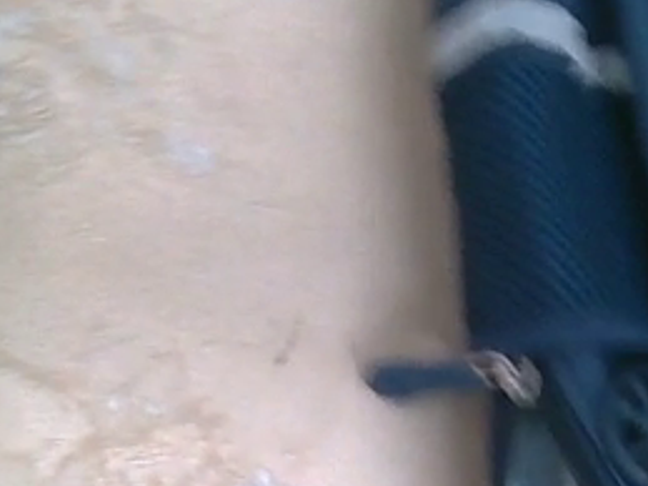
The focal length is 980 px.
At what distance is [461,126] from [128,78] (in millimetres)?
82

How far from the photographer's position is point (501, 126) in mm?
219

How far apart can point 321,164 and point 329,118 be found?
1.3cm

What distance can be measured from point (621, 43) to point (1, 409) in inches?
6.39

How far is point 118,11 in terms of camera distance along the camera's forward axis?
0.826 ft

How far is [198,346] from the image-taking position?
0.760 feet

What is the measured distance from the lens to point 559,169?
0.704 feet

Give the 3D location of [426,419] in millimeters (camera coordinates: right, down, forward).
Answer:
(26, 44, 241)

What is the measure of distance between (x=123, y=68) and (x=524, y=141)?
9.9 cm

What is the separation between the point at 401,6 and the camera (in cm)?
27.6

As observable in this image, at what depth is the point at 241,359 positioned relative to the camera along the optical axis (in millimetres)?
234

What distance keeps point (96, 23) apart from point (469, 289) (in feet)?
0.366

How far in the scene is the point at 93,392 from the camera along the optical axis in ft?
0.728

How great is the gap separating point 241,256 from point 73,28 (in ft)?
0.221

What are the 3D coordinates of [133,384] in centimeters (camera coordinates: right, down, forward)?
(-4.3, 3.2, 22.5)

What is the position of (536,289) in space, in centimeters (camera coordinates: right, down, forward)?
(4.5, 1.0, 20.6)

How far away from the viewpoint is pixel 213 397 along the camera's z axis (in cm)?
22.9

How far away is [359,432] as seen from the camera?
236mm
